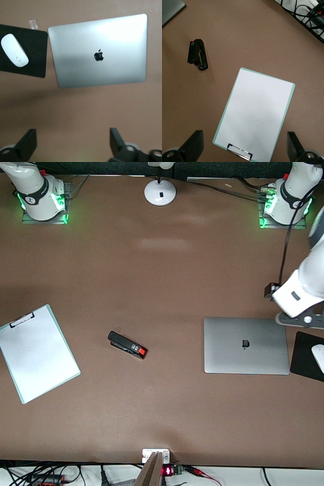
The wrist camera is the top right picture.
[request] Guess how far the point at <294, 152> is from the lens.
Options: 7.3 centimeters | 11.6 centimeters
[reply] 11.6 centimeters
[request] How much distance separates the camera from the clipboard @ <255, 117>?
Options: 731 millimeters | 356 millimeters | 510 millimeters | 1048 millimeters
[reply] 510 millimeters
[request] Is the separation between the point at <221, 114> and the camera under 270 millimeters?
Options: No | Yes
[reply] No
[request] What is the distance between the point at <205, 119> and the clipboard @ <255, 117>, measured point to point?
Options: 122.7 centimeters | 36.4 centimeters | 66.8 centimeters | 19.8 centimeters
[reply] 19.8 centimeters
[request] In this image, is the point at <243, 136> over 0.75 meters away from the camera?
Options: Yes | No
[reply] No
